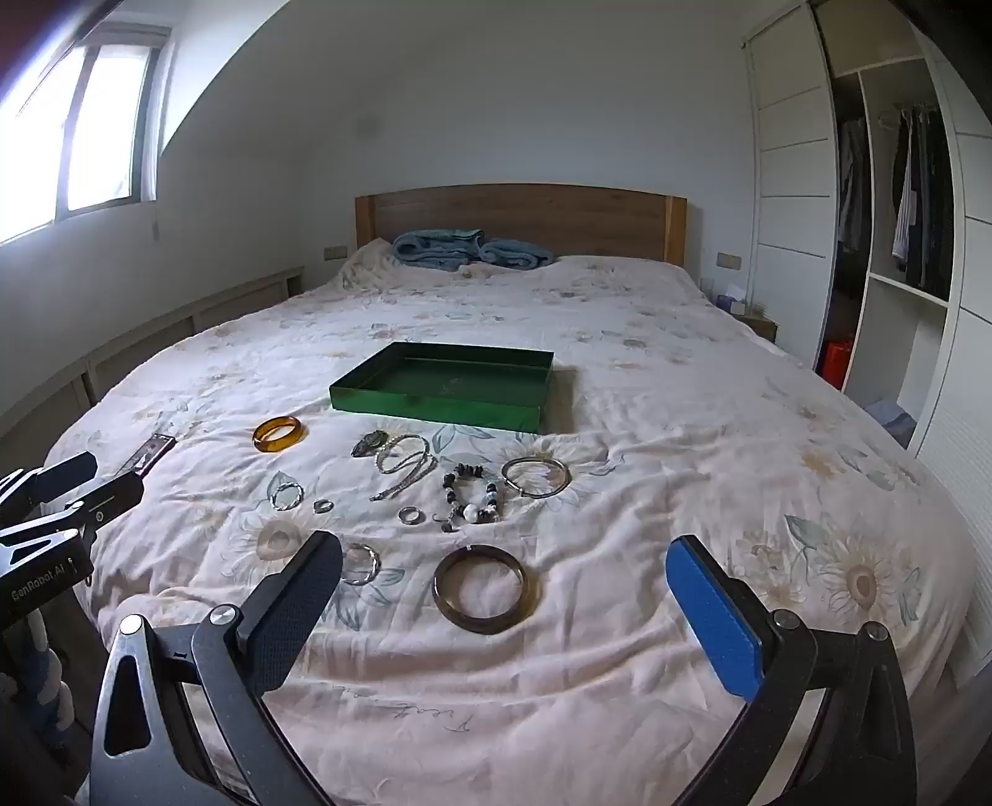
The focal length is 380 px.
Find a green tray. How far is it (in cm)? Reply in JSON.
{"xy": [490, 387], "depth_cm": 58.4}
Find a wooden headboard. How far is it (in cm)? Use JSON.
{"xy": [570, 219], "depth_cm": 180.8}
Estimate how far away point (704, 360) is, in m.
0.71
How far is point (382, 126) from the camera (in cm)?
166.9
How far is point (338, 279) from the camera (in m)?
1.58
